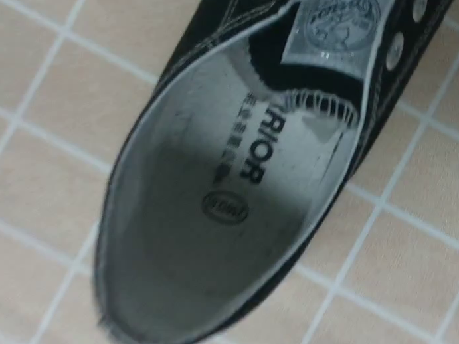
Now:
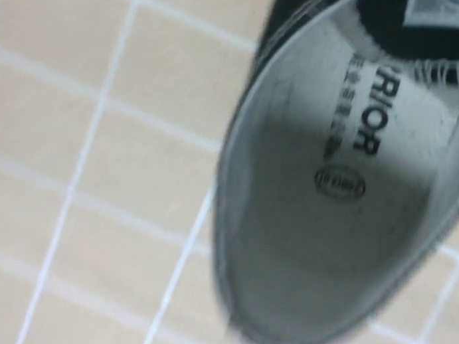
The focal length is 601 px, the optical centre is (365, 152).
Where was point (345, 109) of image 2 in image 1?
[236, 141]
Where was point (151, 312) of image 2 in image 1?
[28, 334]
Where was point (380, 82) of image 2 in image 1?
[268, 119]
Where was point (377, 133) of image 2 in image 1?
[262, 164]
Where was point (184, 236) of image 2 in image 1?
[72, 256]
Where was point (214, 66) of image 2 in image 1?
[125, 99]
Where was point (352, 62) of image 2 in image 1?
[246, 100]
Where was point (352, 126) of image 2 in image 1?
[241, 156]
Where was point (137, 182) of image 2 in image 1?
[34, 200]
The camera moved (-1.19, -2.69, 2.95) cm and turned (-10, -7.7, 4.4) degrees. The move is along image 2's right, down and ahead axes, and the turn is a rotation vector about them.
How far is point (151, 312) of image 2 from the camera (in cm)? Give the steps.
In image 1: (28, 334)
Lens distortion: small
Corrected for the turn = (28, 334) rotated by (10, 7.7, -4.4) degrees = (147, 237)
Disparity in y = 237 - 312 = -75 px
Pixels from centre = 237 - 152 = 85 px
Depth = (focal length * move down - pixels from centre * move ahead) / disparity = (601 * (-2.69) - 85 * 2.95) / (-75) = (-1616.69 - 250.75) / (-75) = -1867.44 / (-75) = 24.9 cm
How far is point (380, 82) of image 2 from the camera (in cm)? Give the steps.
In image 1: (268, 119)
Lens distortion: small
Corrected for the turn = (268, 119) rotated by (10, 7.7, -4.4) degrees = (342, 17)
Disparity in y = 17 - 82 = -65 px
Pixels from centre = 17 - 152 = -135 px
Depth = (focal length * move down - pixels from centre * move ahead) / disparity = (601 * (-2.69) - (-135) * 2.95) / (-65) = (-1616.69 - (-398.25)) / (-65) = -1218.44 / (-65) = 18.7 cm
